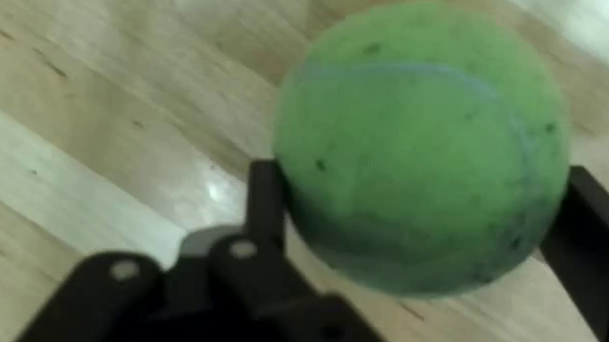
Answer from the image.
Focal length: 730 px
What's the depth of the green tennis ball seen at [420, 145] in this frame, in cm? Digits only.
13.5

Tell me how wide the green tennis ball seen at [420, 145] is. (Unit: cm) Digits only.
5.7

